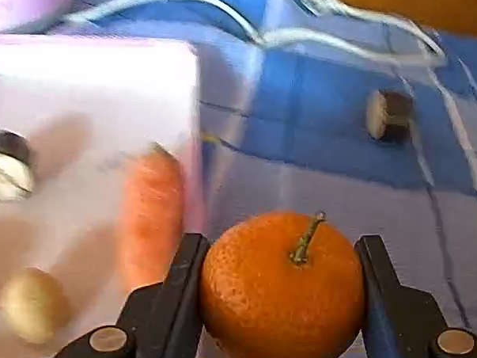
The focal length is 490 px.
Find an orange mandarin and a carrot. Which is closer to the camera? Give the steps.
Orange mandarin: at (281, 292), depth ≈ 9.4 cm
Carrot: at (150, 213), depth ≈ 19.9 cm
Depths: 9.4 < 19.9
Closer to the camera: orange mandarin
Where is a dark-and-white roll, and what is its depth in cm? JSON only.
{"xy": [5, 165], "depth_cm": 21.1}
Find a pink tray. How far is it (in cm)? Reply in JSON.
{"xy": [94, 61], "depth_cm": 33.6}
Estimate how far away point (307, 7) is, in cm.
56.0
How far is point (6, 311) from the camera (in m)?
0.150
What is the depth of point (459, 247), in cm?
25.7
